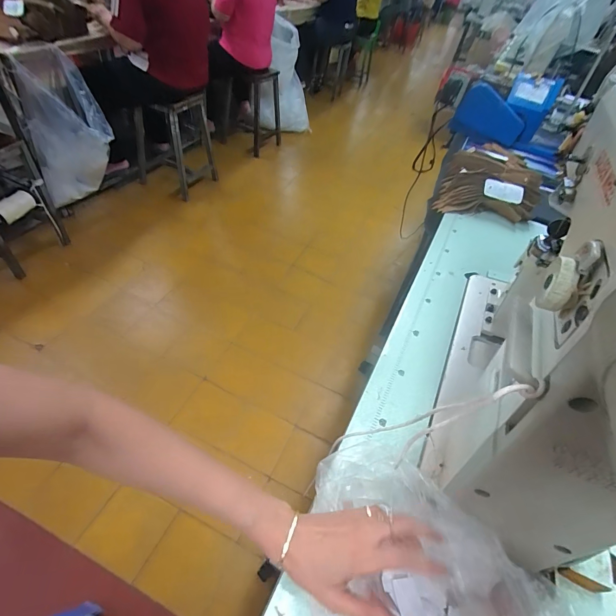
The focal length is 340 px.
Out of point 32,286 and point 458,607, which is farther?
point 32,286

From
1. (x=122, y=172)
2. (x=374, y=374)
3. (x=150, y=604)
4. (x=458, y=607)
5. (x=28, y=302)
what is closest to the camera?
(x=458, y=607)

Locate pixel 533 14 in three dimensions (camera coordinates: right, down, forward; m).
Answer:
(1.025, -1.332, 1.526)

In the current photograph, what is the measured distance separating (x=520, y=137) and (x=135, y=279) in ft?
5.42

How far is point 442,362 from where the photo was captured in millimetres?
592

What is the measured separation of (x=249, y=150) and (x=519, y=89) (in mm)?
1544

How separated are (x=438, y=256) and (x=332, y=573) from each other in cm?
64.7

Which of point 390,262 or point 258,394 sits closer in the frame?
point 258,394

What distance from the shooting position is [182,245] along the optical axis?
1.74 metres

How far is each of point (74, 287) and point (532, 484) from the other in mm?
1731

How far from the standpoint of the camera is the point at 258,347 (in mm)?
1450

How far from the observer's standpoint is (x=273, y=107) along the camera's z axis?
194.6 centimetres

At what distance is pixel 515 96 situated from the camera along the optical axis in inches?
43.70

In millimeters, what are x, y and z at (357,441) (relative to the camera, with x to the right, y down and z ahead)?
(65, 175, 439)

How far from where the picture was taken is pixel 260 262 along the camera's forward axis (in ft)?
5.49

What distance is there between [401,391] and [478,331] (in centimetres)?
21.7

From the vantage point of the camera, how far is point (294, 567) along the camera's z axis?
31.9cm

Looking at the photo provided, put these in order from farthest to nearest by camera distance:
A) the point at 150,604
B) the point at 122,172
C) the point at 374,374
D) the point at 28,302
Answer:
the point at 122,172 > the point at 28,302 > the point at 150,604 > the point at 374,374

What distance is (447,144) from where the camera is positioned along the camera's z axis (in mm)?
1379

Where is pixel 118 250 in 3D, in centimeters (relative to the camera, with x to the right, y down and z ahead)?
(-93.5, -28.2, 165.5)

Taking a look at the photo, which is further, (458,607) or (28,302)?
(28,302)

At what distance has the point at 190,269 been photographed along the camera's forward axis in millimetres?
1662

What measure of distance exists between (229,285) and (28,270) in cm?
86.4
